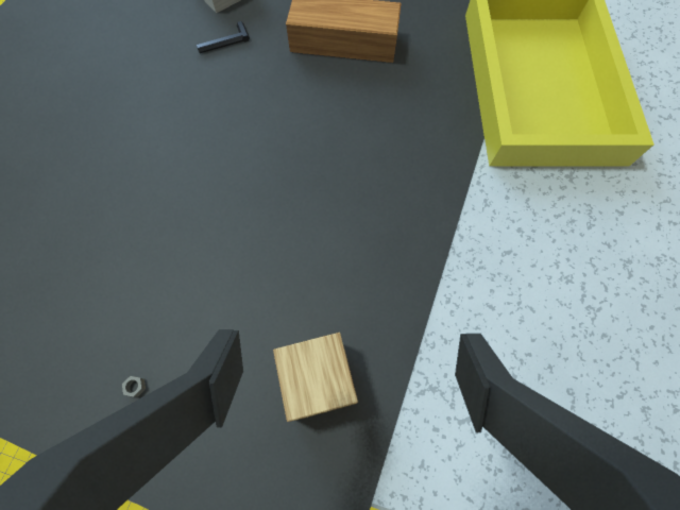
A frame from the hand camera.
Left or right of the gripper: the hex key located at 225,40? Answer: Left
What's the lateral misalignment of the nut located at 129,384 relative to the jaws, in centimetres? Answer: 11.8 cm to the left
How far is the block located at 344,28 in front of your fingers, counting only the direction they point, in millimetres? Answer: 226 mm
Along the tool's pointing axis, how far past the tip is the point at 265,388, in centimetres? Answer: 7.7 cm
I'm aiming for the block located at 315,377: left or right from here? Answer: Left
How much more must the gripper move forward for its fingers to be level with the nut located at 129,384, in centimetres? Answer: 7.5 cm
